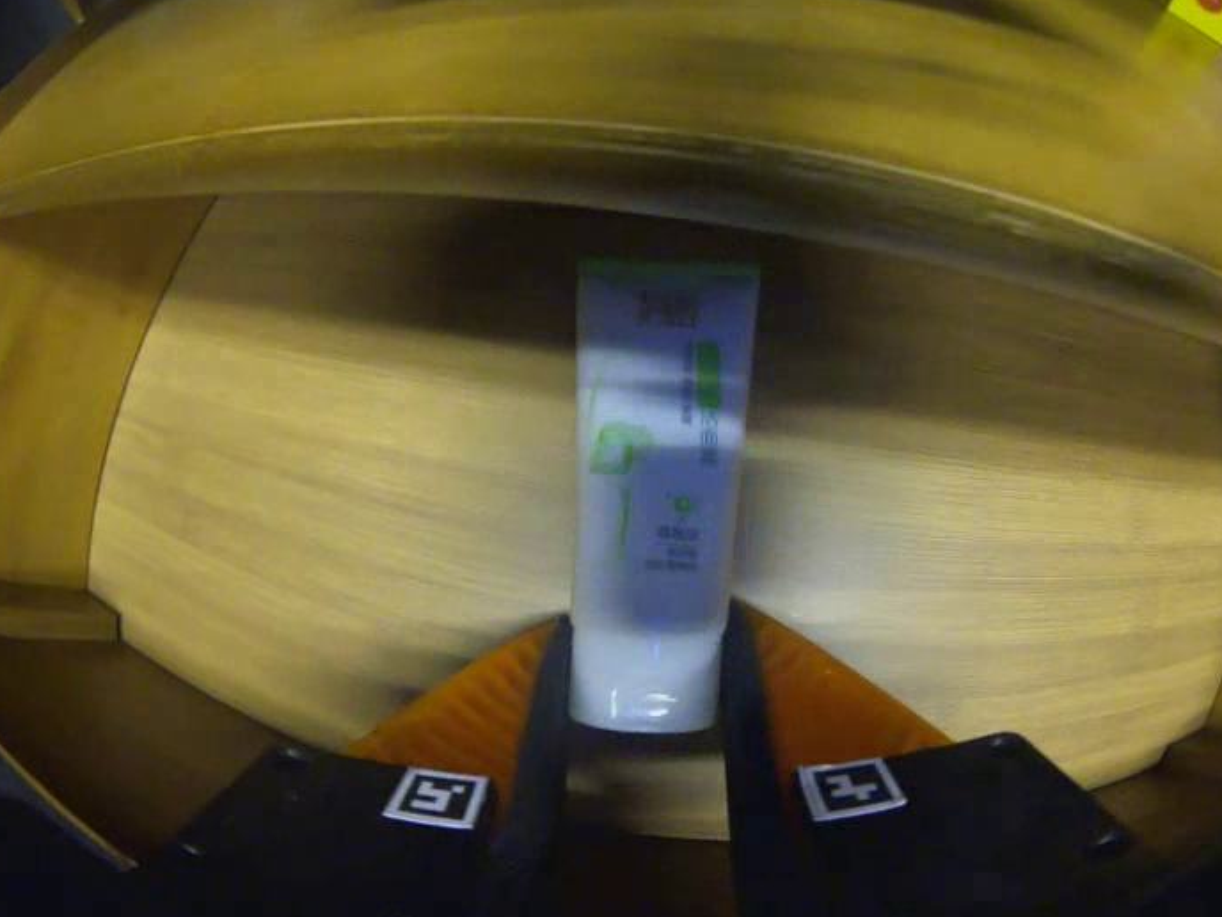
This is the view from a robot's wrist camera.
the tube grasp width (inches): 1.4
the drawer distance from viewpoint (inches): 6.2
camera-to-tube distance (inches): 5.1
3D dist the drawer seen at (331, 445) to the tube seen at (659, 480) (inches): 4.1
